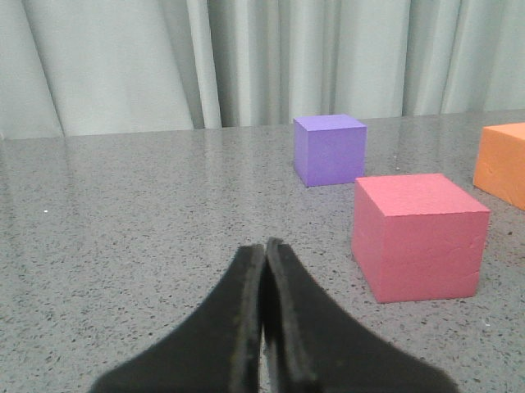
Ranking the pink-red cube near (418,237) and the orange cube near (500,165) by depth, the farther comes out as the orange cube.
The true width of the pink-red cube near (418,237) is 8.6 centimetres.
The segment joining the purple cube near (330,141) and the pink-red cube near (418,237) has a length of 18.4 centimetres.
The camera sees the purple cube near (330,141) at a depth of 39.6 centimetres.
